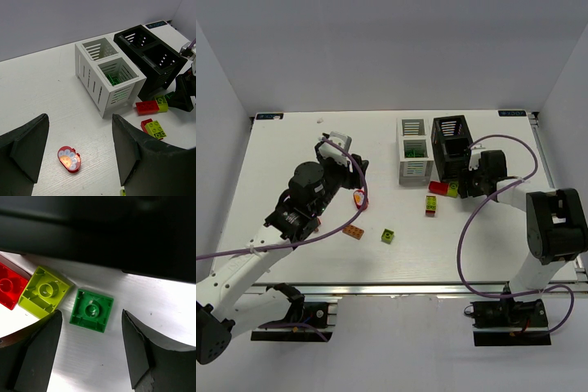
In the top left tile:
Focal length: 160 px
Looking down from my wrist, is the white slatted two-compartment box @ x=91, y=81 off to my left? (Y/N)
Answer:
N
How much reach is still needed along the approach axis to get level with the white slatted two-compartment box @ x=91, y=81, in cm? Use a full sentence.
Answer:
In the gripper's forward direction, the gap from the tips to the white slatted two-compartment box @ x=91, y=81 measures 24.0 cm.
